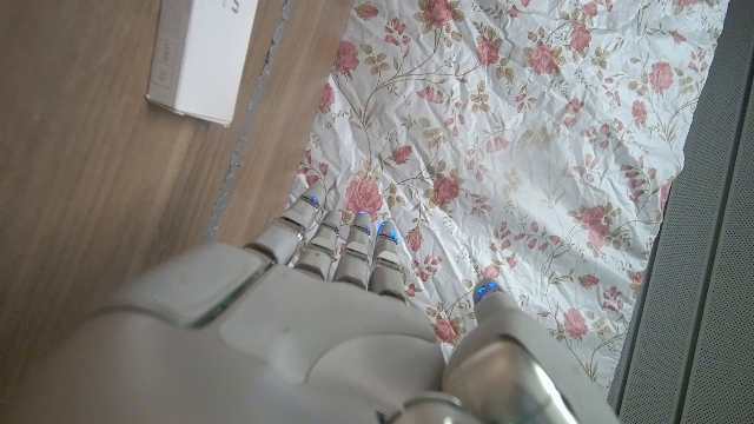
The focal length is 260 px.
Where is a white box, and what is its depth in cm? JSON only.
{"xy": [202, 58], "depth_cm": 14.8}
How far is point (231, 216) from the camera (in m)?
0.288
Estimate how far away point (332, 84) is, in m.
0.532
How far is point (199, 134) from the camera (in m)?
0.192
